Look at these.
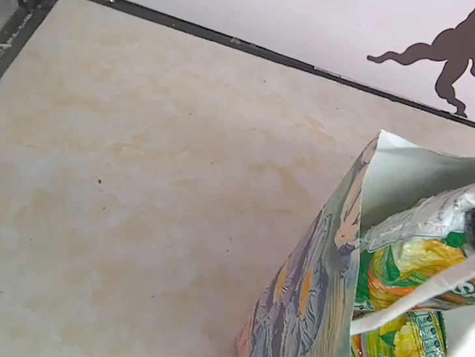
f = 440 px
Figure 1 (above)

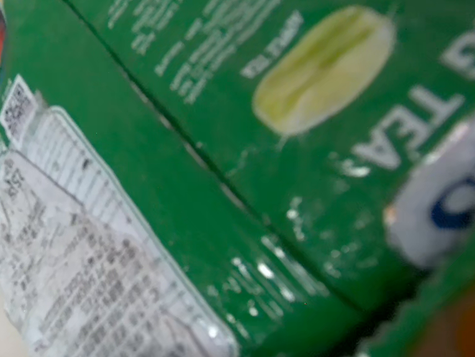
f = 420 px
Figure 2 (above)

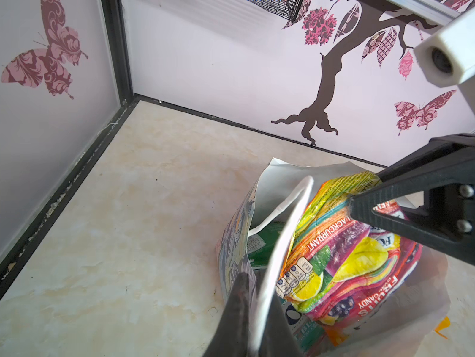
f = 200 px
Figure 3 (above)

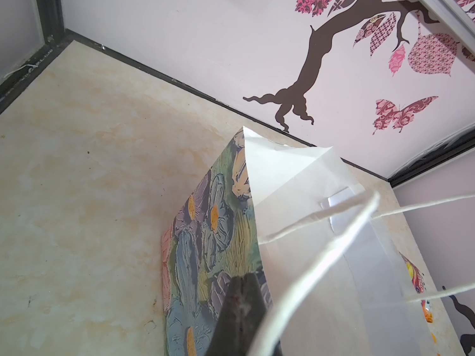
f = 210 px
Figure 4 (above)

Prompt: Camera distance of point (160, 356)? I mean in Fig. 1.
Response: Approx. 0.369 m

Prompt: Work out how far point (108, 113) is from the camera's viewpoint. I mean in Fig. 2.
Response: Approx. 0.075 m

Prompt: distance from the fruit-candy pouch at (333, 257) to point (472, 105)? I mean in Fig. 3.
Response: Approx. 0.136 m

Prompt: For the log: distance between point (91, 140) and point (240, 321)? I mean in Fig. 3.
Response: Approx. 0.605 m

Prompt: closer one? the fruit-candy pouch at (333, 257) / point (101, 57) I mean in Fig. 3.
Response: The fruit-candy pouch at (333, 257)

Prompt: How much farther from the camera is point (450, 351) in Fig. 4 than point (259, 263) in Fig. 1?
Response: 0.128 m

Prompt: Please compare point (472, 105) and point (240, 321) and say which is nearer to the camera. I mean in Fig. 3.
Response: Point (240, 321)

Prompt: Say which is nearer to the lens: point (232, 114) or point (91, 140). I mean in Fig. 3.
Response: Point (91, 140)

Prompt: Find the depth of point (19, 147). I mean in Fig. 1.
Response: Approx. 0.459 m

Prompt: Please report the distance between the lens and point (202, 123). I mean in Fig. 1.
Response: Approx. 0.525 m

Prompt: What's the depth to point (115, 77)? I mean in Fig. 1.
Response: Approx. 0.538 m

